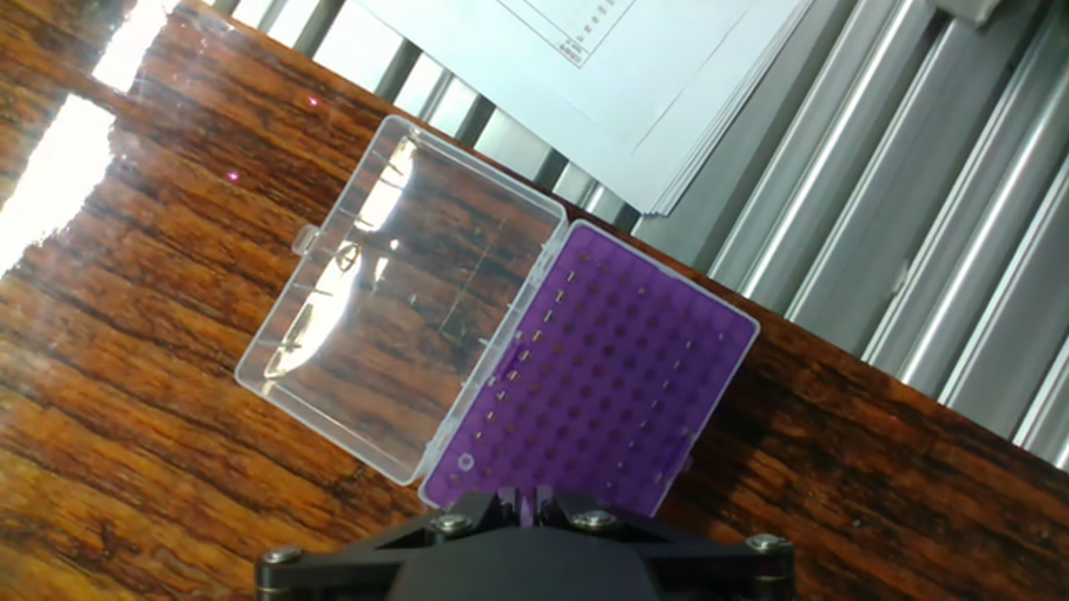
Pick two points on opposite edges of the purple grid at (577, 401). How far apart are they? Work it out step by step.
Actual size ≈ 7.9 cm
Edge pixels: (503, 358), (683, 463)
Apparent size = √((683 - 503)² + (463 - 358)²) = 208 px
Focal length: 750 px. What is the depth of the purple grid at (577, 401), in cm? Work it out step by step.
Depth = focal length · actual size / apparent size = 750 · 7.9 / 208 = 28.5 cm
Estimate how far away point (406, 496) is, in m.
0.33
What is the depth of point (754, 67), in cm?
33.6
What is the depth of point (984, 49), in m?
0.34
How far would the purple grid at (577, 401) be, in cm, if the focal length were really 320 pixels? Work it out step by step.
Depth = focal length · actual size / apparent size = 320 · 7.9 / 208 = 12.2 cm
